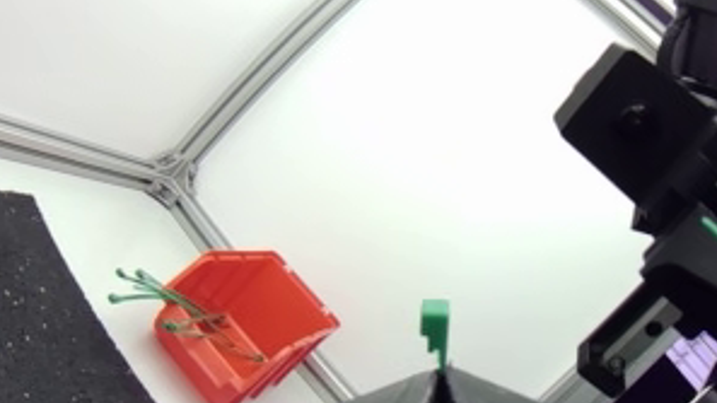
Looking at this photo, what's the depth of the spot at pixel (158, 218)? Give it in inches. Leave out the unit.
33.8
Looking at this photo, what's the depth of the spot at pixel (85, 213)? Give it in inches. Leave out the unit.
26.8
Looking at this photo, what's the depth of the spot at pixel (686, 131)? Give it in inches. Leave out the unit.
6.7
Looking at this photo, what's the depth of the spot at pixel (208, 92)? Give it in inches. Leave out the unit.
35.5
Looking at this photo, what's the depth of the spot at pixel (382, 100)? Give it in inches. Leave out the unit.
34.4
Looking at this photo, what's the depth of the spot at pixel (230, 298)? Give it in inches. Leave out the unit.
29.2
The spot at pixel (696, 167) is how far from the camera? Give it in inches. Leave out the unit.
6.4
